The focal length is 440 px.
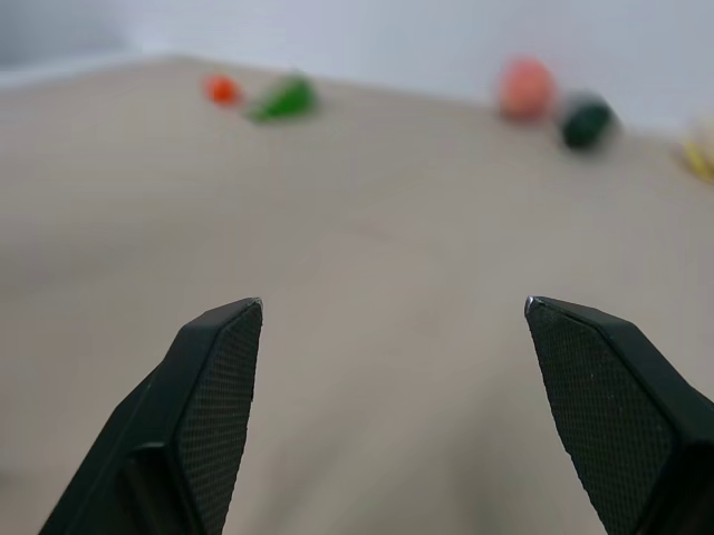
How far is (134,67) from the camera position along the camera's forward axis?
82.6 centimetres

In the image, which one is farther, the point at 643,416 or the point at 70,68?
the point at 70,68

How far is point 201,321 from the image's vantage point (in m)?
0.078

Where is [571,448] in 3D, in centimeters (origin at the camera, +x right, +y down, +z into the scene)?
(4.0, 3.4, 8.2)

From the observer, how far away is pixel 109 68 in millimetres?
820

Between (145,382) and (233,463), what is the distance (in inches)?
0.92

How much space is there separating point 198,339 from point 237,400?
0.016 m

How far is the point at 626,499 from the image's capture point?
0.067 metres

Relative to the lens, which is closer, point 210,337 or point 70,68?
point 210,337

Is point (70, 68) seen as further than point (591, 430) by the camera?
Yes

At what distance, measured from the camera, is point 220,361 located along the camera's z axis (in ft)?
0.239

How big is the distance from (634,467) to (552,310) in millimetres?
32

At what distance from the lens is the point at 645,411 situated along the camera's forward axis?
6.3cm

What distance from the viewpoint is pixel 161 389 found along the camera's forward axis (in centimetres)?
6.4

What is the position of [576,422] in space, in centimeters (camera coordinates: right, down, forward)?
(4.0, 2.9, 8.1)

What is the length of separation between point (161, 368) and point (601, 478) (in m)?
0.073

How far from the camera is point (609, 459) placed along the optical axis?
0.071 m

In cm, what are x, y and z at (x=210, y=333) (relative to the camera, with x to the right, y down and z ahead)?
(-2.4, 1.1, 7.4)

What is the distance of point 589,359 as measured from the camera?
76mm

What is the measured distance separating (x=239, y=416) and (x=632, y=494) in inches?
2.56
